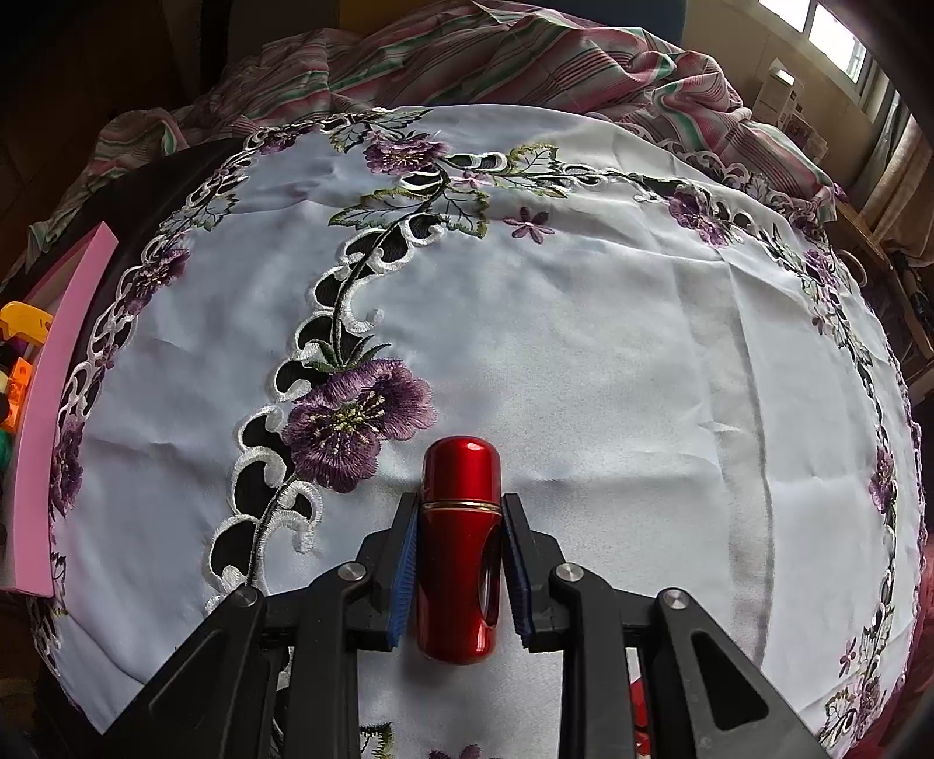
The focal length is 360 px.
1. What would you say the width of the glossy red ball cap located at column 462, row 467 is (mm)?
24
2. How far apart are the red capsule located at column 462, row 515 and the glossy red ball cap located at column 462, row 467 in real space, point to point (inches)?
0.6
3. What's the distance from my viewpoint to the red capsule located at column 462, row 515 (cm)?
10.3
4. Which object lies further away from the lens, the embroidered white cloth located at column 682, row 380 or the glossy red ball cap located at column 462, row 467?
embroidered white cloth
